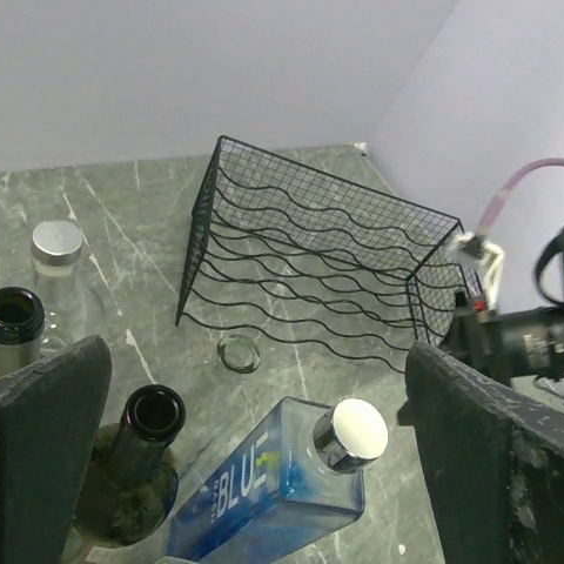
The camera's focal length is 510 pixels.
Prompt: If the dark green wine bottle @ (126, 499) were mistakenly moved to exactly where the silver cap @ (351, 428) is, would it shift to the right or left? Return JSON.
Response: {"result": "right"}

Prompt: To line the silver cap @ (351, 428) up vertically with the dark green wine bottle @ (126, 499) in the picture, must the silver cap @ (351, 428) slide to the left? Return JSON.
Response: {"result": "yes"}

